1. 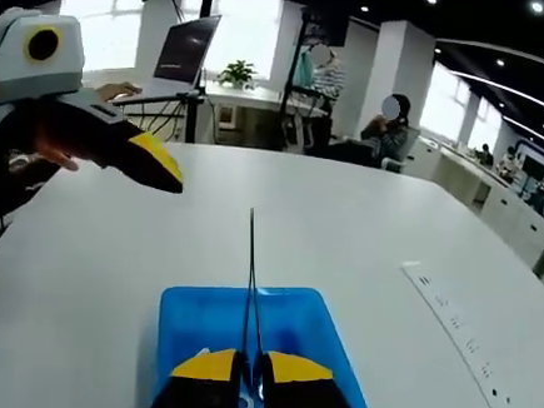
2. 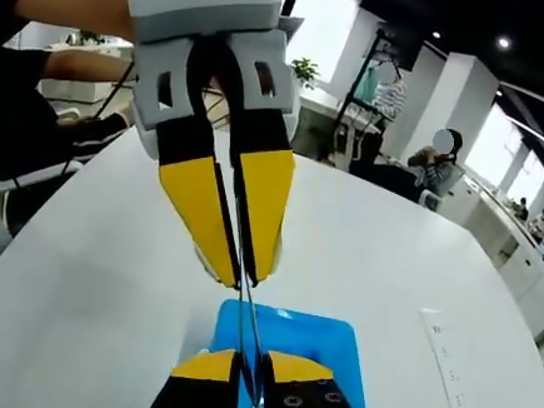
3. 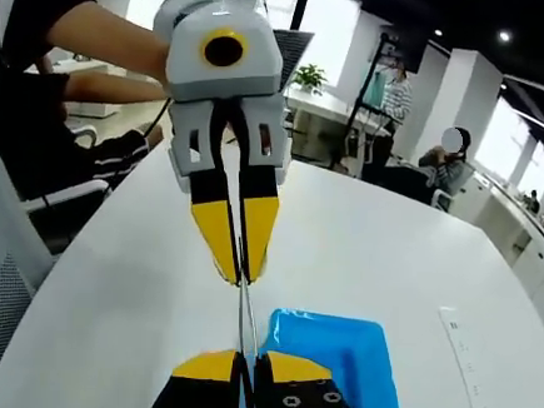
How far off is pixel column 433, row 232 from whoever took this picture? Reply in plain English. Depth: 0.62 m.
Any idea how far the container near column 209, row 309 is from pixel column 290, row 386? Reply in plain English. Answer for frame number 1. Best guess: 0.12 m.
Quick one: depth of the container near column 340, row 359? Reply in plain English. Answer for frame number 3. Close to 0.24 m.
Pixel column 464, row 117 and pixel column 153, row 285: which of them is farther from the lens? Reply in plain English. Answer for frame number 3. It's pixel column 464, row 117.
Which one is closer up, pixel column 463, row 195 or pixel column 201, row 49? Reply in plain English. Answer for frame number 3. It's pixel column 201, row 49.
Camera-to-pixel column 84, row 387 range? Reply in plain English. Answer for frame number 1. Somewhere near 0.12 m.
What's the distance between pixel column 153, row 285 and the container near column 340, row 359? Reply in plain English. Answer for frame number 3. Approximately 0.22 m.
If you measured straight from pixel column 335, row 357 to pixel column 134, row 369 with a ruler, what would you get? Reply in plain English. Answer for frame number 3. That's roughly 0.21 m.
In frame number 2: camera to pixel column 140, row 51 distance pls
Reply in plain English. It's 0.11 m away.
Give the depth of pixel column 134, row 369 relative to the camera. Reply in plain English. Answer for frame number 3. Its depth is about 0.18 m.
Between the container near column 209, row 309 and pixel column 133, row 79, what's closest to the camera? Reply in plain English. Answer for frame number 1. It looks like the container near column 209, row 309 is nearer.
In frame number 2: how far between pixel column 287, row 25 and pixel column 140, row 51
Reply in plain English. Just about 0.70 m.
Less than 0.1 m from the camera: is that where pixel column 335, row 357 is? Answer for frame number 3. No
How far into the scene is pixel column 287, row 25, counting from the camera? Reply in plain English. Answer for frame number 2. It's roughly 0.65 m from the lens.
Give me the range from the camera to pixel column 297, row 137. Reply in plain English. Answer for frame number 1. Looks like 2.29 m.
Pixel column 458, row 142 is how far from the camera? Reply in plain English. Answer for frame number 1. That's 4.54 m.
